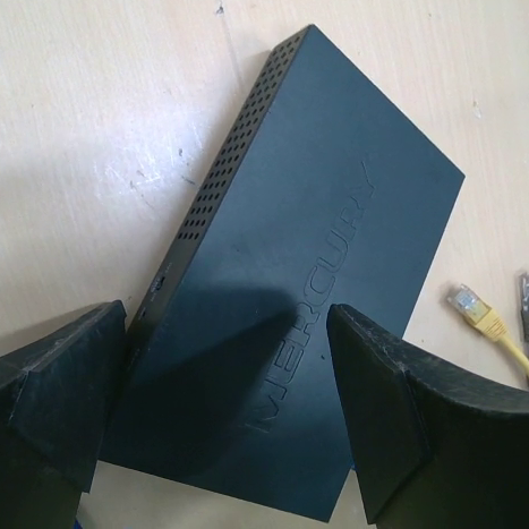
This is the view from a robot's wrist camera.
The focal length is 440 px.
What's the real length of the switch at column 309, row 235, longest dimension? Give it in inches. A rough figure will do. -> 6
